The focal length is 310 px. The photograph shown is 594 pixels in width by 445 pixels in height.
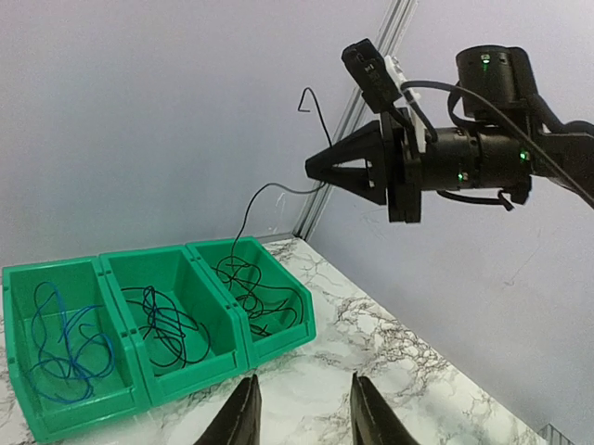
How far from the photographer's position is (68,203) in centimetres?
33.9

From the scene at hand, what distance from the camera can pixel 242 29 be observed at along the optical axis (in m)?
0.38

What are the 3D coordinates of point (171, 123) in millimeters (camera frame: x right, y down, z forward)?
(-183, -146, 393)

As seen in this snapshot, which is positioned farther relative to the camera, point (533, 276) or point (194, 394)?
point (533, 276)

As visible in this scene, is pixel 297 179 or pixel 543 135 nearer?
pixel 543 135

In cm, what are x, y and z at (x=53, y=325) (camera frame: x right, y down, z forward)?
(-29.7, 11.6, 27.9)

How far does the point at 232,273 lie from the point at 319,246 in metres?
0.32

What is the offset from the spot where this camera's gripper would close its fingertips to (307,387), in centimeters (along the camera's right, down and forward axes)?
(0.5, 15.1, 27.6)

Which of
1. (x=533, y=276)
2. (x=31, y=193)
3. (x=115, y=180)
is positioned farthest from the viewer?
(x=533, y=276)

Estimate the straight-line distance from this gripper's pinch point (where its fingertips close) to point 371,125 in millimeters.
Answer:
225

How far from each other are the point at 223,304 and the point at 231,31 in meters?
0.36

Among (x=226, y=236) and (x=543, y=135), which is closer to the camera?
(x=543, y=135)

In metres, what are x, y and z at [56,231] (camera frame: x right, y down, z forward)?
(-0.343, 0.003, 0.342)

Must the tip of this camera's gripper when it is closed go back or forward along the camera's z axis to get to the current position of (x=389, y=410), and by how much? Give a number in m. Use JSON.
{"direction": "back", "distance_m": 0.023}

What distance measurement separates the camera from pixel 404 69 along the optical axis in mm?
571

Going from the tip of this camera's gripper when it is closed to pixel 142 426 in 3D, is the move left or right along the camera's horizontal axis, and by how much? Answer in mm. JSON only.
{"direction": "left", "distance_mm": 161}

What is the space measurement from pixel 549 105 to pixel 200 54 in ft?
1.84

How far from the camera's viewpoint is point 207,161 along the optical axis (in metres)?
0.47

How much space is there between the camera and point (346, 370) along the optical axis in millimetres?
418

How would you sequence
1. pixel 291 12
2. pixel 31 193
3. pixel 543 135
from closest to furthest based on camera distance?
pixel 543 135, pixel 31 193, pixel 291 12

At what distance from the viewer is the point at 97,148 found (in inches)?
13.18

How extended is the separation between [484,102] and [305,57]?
14.21 inches

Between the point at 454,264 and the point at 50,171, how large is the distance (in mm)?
665

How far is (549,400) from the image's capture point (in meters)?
0.41

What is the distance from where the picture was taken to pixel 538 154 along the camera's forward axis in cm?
19.7

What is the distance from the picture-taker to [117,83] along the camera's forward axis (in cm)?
30.8

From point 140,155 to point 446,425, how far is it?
590 mm
